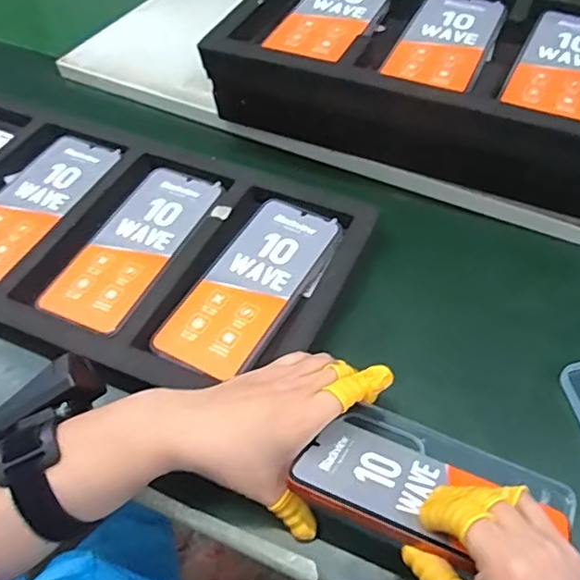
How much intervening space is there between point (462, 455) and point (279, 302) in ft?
0.592

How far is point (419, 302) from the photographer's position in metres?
0.450

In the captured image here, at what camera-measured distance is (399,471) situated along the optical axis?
1.117 feet

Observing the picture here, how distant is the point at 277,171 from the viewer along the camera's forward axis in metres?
0.537

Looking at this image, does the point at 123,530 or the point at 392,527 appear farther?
the point at 123,530

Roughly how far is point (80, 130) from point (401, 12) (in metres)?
0.337

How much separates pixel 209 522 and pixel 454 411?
18.4 centimetres

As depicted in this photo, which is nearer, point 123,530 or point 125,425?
point 125,425

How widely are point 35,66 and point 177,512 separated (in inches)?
22.23

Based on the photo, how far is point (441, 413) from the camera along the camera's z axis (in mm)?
386

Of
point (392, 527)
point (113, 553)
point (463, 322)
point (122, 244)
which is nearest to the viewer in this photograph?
point (392, 527)

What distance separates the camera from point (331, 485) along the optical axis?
32.0 centimetres

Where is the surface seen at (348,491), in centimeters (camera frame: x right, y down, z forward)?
(3.5, 11.8, 31.8)

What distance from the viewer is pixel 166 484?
15.19 inches

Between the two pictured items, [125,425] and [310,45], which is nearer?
[125,425]

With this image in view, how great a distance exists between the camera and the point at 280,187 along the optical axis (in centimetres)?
51.0

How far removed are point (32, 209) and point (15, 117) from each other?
0.463 ft

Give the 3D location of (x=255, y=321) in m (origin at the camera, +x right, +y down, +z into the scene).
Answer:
(-0.024, 0.025, 0.432)

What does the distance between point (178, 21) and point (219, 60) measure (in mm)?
339

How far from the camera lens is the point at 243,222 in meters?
0.493

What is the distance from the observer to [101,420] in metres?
0.336

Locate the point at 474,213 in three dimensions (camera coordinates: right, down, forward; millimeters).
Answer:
(173, -71, 497)

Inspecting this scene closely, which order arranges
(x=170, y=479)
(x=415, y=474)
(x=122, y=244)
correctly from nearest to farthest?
(x=415, y=474), (x=170, y=479), (x=122, y=244)
